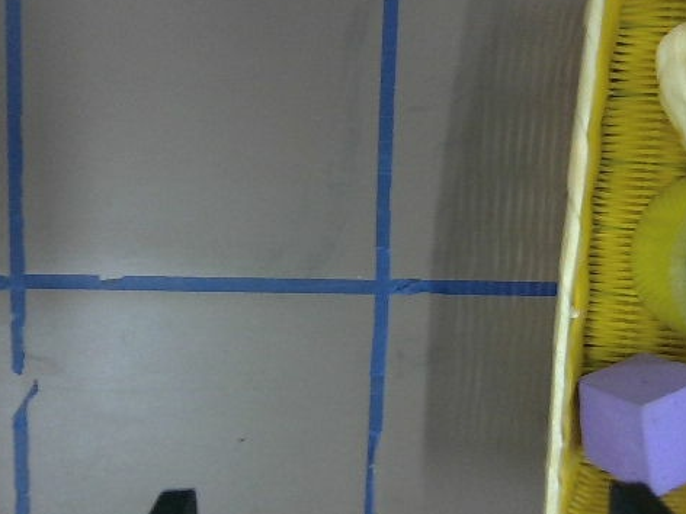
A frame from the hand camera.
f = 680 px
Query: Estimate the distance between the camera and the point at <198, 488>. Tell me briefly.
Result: Looks like 0.469 m.
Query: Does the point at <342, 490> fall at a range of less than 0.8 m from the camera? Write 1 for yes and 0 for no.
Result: 1
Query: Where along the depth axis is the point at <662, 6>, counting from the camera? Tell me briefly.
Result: I'd say 0.433 m.
